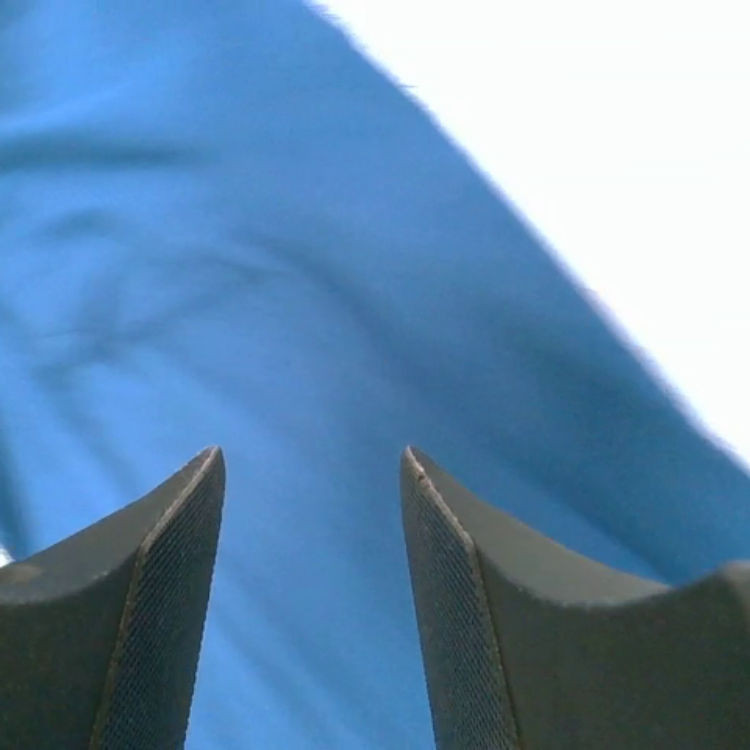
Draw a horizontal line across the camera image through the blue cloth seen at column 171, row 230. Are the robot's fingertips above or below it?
Below.
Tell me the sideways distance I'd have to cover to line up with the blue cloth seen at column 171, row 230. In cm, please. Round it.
6cm left.
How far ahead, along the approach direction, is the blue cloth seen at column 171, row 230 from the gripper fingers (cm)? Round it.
15cm.
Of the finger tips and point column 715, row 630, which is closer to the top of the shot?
The finger tips.
